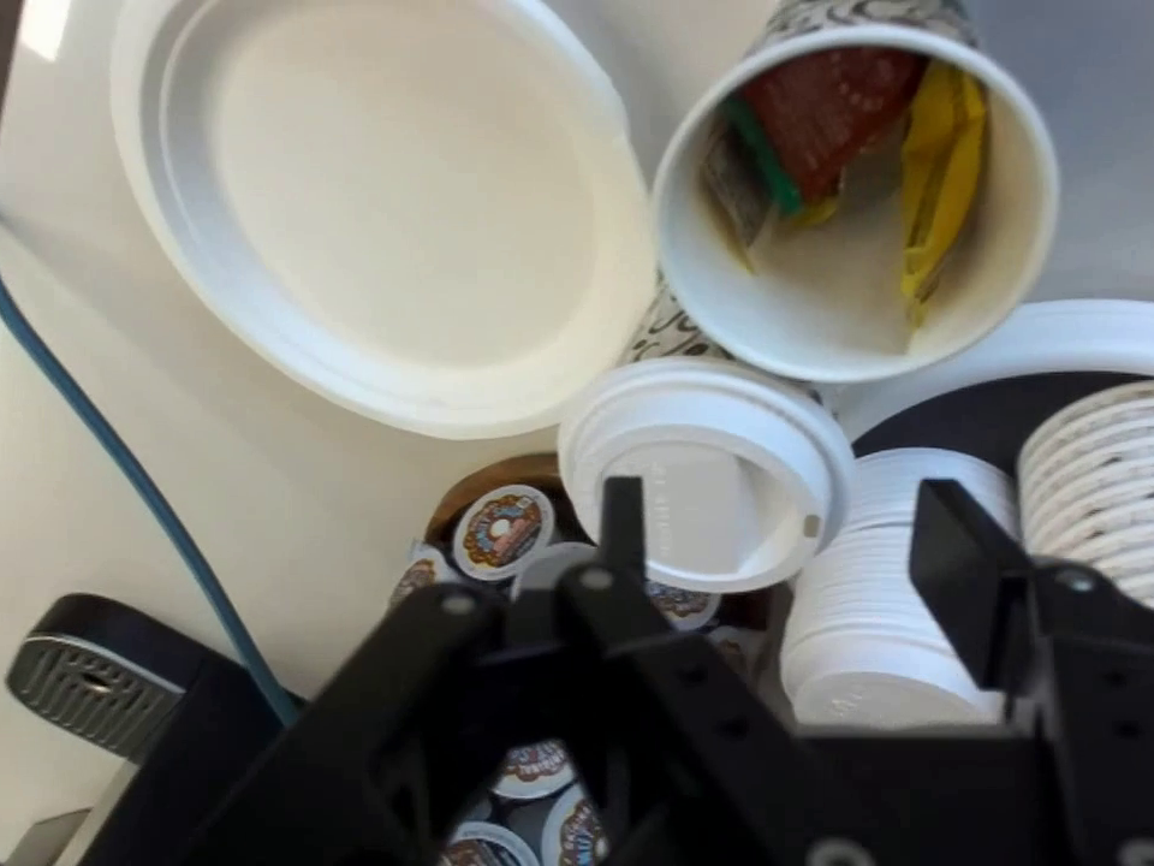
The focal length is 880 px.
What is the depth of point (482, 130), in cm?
32.4
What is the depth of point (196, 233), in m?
0.379
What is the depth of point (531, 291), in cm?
37.0
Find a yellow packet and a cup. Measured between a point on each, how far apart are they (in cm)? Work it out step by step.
Yellow packet: pixel (940, 148), depth ≈ 23.4 cm
Cup: pixel (801, 308), depth ≈ 24.3 cm
Offset in the image plane ≈ 5.4 cm
Depth offset = 24.3 − 23.4 = 0.9 cm
Distance = √(offset in the image plane² + depth offset²) = √(5.4² + 0.9²) = 5.5 cm
